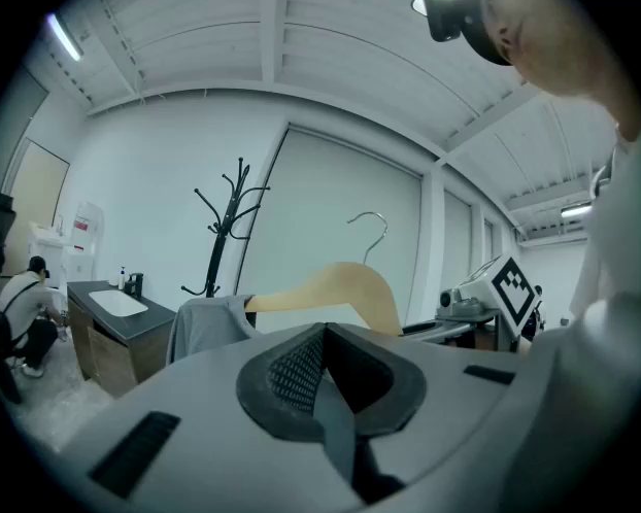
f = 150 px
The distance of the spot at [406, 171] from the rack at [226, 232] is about 1.8 m.
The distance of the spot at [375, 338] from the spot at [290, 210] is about 1.3 m.
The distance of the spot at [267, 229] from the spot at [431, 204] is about 1.6 m.
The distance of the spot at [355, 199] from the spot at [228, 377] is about 1.5 m.
